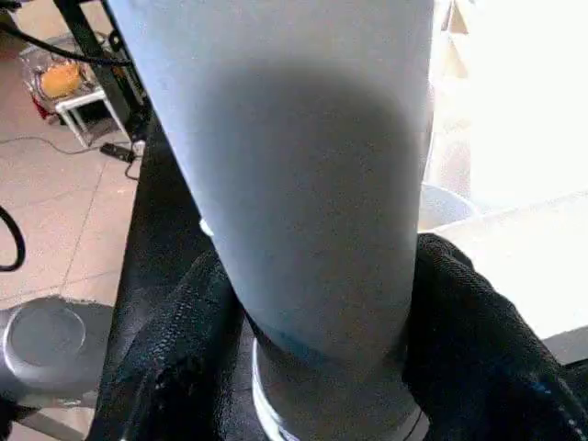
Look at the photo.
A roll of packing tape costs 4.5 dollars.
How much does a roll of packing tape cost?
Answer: A roll of packing tape costs 4.5 dollars.
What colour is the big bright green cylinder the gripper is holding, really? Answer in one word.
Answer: Grey
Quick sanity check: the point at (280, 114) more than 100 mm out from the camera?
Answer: No.
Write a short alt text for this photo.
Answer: A close-up view of a smooth cylinder between two dark gripper fingers, with a tiled floor in the background.
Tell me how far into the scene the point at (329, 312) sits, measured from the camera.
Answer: 70 mm.
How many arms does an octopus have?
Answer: Eight arms
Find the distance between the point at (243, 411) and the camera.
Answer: 170 mm.
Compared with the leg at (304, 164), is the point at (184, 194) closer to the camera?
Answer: No.
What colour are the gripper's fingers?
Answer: The gripper's fingers are black.
